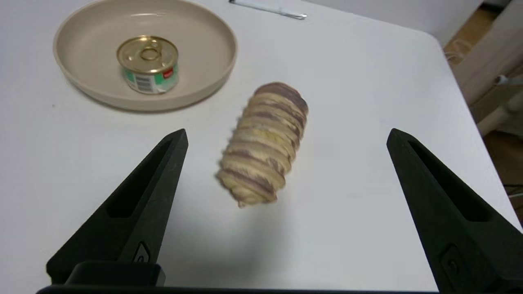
How much distance separates the camera from the loaf located at (263,143)? Answer: 24.8 cm
open gripper how much for the loaf located at (263,143)? Answer: 6.7 cm
